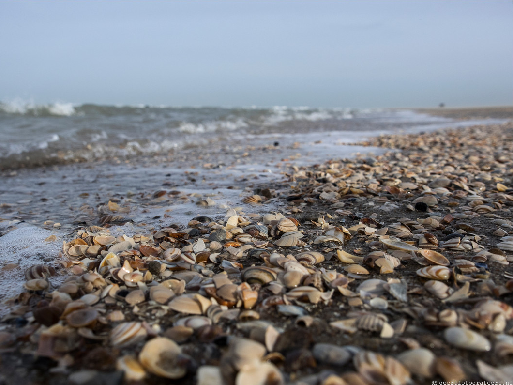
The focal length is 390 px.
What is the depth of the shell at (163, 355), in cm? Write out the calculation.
Endpoints: (138, 360), (187, 360)
True size ≈ 3.0 cm
Size in pixels = 187 − 138 = 49 px
Depth = focal length × true size / size in pixels = 390 × 3.0 / 49 = 23.9 cm
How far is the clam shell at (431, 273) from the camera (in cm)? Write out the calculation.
Endpoints: (416, 270), (450, 275)
True size ≈ 3.0 cm
Size in pixels = √((450 − 416)² + (275 − 270)²) = 34 px
Depth = focal length × true size / size in pixels = 390 × 3.0 / 34 = 34.4 cm
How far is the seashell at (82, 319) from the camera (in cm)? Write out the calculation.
Endpoints: (65, 321), (99, 314)
True size ≈ 2.5 cm
Size in pixels = √((99 − 65)² + (321 − 314)²) = 35 px
Depth = focal length × true size / size in pixels = 390 × 2.5 / 35 = 27.9 cm
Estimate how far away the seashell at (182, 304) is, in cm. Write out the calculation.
Endpoints: (167, 304), (200, 305)
True size ≈ 2.5 cm
Size in pixels = √((200 − 167)² + (305 − 304)²) = 33 px
Depth = focal length × true size / size in pixels = 390 × 2.5 / 33 = 29.5 cm
